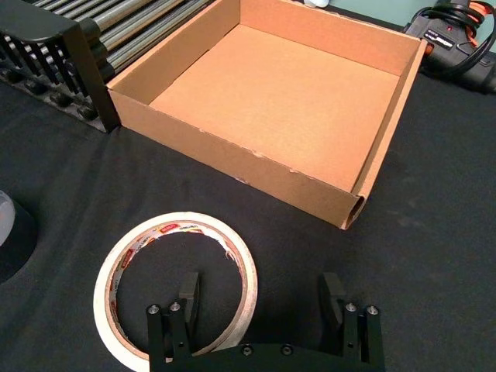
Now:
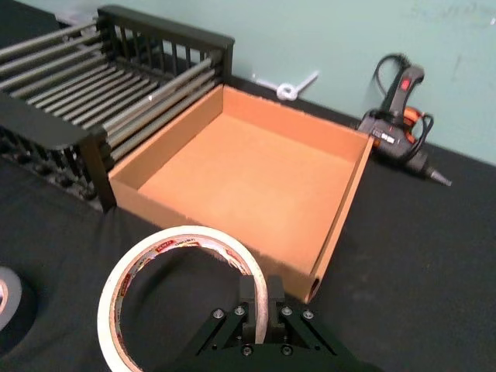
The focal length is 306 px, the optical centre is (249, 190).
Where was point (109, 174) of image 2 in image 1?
[108, 85]
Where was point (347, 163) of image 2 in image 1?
[391, 76]
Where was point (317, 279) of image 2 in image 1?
[360, 199]
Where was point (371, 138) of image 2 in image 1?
[424, 41]
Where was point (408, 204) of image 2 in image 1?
[465, 122]
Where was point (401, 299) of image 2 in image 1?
[458, 227]
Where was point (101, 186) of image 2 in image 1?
[101, 101]
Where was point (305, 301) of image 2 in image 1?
[343, 227]
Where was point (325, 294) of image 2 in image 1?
[367, 219]
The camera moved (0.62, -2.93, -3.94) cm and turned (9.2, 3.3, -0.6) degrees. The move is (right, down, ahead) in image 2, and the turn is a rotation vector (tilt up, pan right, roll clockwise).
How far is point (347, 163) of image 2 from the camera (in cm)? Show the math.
Same point in image 1: (391, 76)
Lens distortion: small
Corrected for the turn = (391, 76) rotated by (-9.2, -3.3, 0.6) degrees = (365, 133)
Shift in y = 133 - 163 = -30 px
Pixels from centre = 133 - 190 = -57 px
Depth = (focal length * move down - pixels from centre * move ahead) / shift = (306 * (-2.93) - (-57) * (-3.94)) / (-30) = (-896.58 - 224.58) / (-30) = -1121.16 / (-30) = 37.4 cm
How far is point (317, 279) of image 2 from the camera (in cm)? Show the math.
Same point in image 1: (360, 199)
Lens distortion: small
Corrected for the turn = (360, 199) rotated by (-9.2, -3.3, 0.6) degrees = (342, 249)
Shift in y = 249 - 279 = -30 px
Pixels from centre = 249 - 190 = 59 px
Depth = (focal length * move down - pixels from centre * move ahead) / shift = (306 * (-2.93) - 59 * (-3.94)) / (-30) = (-896.58 - (-232.46)) / (-30) = -664.12 / (-30) = 22.1 cm
